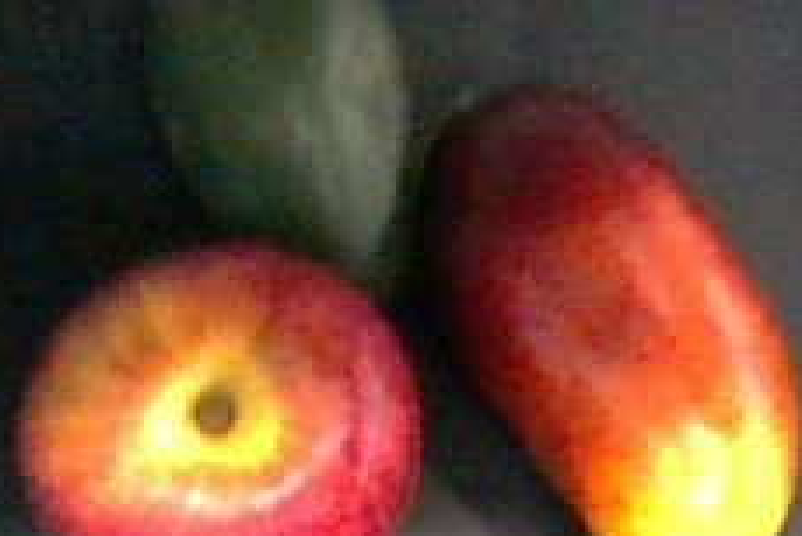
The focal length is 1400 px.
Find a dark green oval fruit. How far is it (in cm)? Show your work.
Location: (281, 78)
Edge pixels: (148, 92), (408, 92)
Apparent size = 408 - 148 = 260 px
Actual size ≈ 5.9 cm
Depth = focal length · actual size / apparent size = 1400 · 5.9 / 260 = 31.8 cm
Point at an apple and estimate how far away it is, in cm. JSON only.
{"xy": [218, 439], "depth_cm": 26.0}
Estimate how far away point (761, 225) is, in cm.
35.7
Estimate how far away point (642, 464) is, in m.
0.29
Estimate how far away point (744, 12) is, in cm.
37.7
